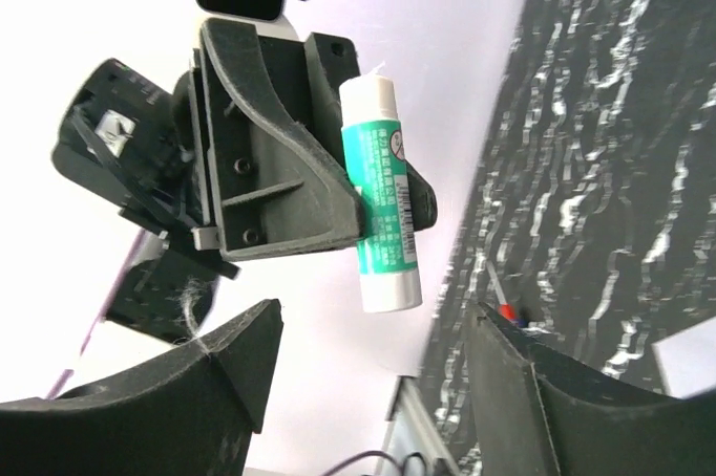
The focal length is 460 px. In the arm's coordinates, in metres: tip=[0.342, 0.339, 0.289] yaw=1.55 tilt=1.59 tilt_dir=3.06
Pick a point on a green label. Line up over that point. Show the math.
Green label: at (372, 138)
Spot straight below the gripper: (369, 310)
Offset right in the picture ≈ 0.044 m
Offset up in the picture ≈ 0.029 m
Picture right, in the arm's axes = (cos(yaw), sin(yaw)) = (cos(1.55), sin(1.55)) = (0.021, 1.000)
Picture up, in the arm's axes = (-sin(yaw), cos(yaw)) = (-1.000, 0.021)
Move = offset right × picture right + offset up × picture up = 0.044 × (0.021, 1.000) + 0.029 × (-1.000, 0.021) = (-0.028, 0.045) m
Target = tip + move = (0.342, 0.339) + (-0.028, 0.045) = (0.314, 0.384) m
Length of the move = √((-0.028)² + 0.045²) = 0.053 m
Lined up already (within 0.02 m)? 0.053 ≥ 0.02, so no
